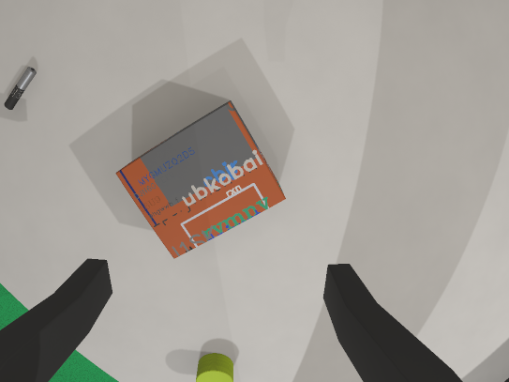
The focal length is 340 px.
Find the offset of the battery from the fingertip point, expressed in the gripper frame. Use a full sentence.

To bring the fingertips to the battery, the gripper must move 19.0 centimetres left, 8.9 centimetres up and 15.1 centimetres forward.

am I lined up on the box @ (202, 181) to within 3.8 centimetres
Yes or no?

yes

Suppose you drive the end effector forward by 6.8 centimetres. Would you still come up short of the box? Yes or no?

yes

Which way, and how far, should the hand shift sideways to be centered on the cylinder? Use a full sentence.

For the fingers to line up with the cylinder, the hand should shift 1.4 centimetres left.

